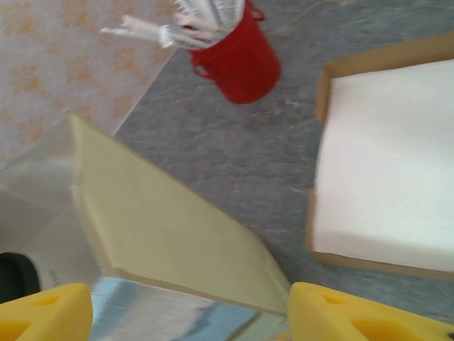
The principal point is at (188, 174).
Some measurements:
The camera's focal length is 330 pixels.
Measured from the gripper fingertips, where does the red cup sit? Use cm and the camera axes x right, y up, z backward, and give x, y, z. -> (6.6, 17.2, -31.5)
